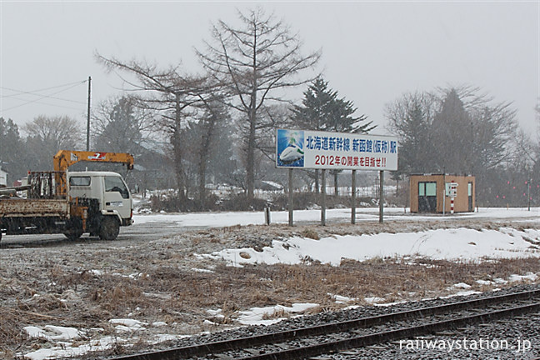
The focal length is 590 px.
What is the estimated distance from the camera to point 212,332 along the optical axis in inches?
322

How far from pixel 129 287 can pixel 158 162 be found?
5996cm

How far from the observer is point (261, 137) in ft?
157

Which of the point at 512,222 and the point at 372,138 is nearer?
the point at 372,138

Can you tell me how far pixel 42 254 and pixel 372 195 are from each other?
48743 millimetres

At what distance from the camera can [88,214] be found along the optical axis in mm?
20000

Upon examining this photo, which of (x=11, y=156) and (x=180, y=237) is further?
(x=11, y=156)

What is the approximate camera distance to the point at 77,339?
7.60 m

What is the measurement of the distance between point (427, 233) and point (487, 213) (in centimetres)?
1870

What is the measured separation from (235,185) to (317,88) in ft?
40.7

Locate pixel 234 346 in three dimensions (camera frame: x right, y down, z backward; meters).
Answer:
(-0.43, 2.00, -7.05)

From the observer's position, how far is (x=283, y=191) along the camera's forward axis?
54469 millimetres

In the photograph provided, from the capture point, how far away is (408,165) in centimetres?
6688

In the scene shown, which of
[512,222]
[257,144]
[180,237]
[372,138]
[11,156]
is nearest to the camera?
[180,237]

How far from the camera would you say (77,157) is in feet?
67.8

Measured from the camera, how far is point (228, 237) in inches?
675

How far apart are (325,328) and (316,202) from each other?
3959cm

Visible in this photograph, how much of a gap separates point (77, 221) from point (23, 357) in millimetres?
13482

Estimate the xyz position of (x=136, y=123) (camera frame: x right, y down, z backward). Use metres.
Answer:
(-15.77, -6.63, -69.25)

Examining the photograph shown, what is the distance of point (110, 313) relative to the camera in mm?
8930

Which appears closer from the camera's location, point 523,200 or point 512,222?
point 512,222

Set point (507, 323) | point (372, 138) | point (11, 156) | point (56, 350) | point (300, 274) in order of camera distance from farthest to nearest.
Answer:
point (11, 156) > point (372, 138) > point (300, 274) > point (507, 323) > point (56, 350)

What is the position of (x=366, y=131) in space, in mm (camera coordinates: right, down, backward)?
(9100, -4609, -55531)
